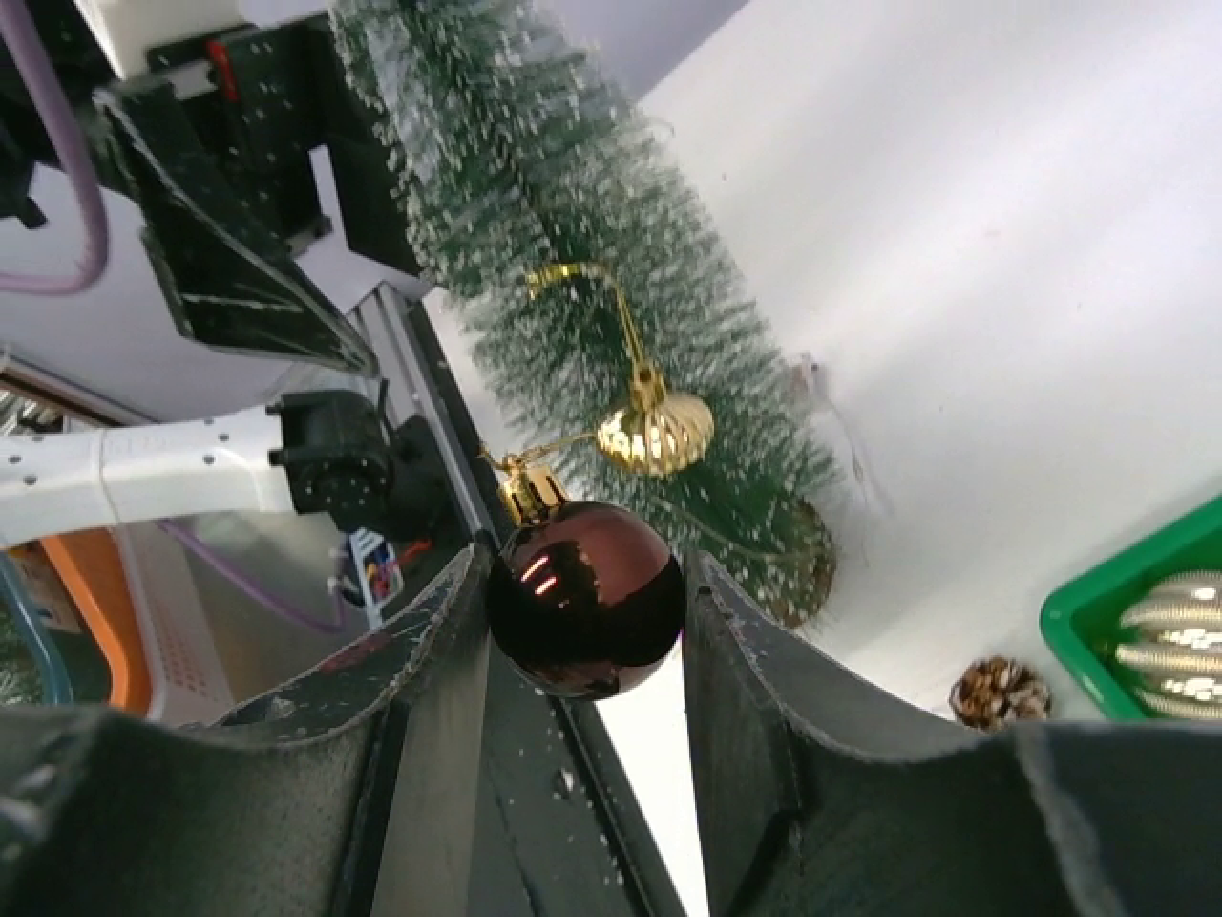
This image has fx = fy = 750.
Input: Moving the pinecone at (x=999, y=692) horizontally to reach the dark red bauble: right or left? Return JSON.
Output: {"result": "left"}
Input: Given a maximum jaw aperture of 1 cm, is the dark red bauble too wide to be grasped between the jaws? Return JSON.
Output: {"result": true}
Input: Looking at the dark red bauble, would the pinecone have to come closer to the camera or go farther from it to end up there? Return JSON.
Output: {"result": "closer"}
